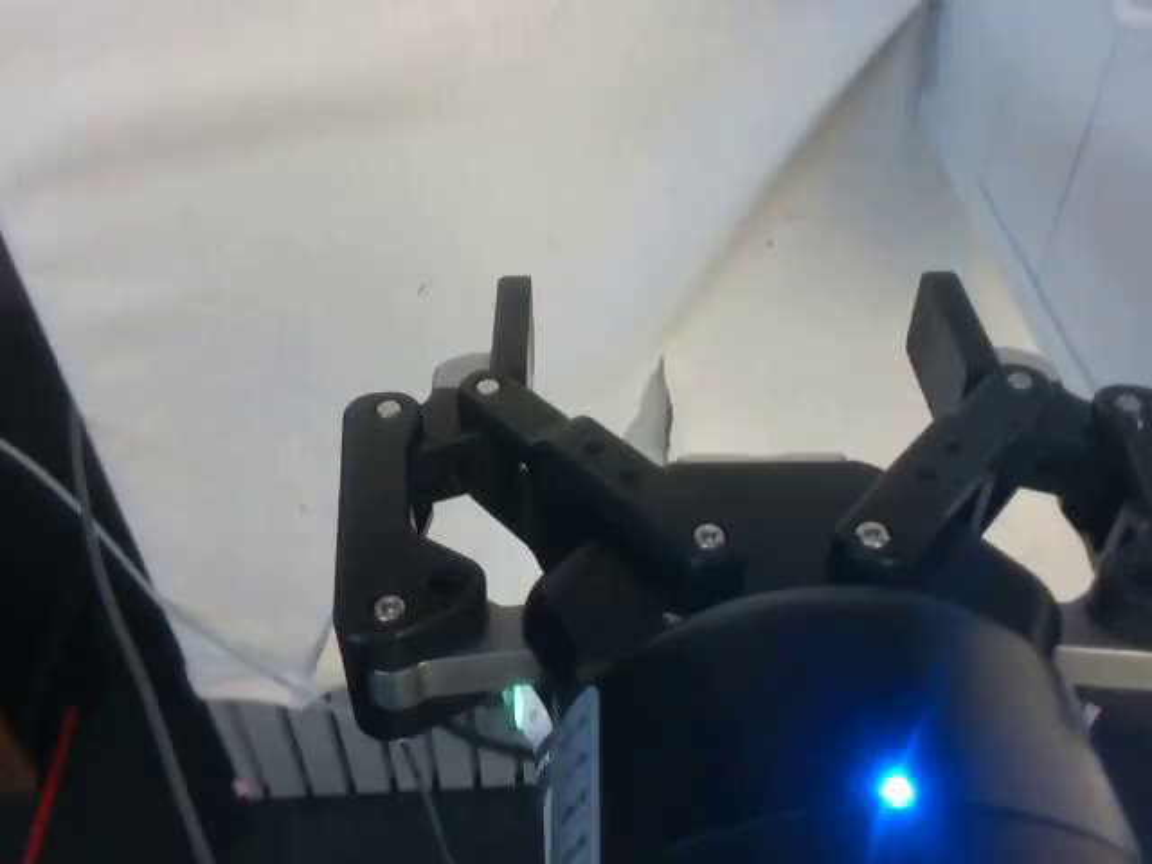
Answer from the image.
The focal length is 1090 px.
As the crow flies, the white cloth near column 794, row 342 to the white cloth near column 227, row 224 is 341 millimeters.
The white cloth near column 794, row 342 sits 681 millimeters from the camera.
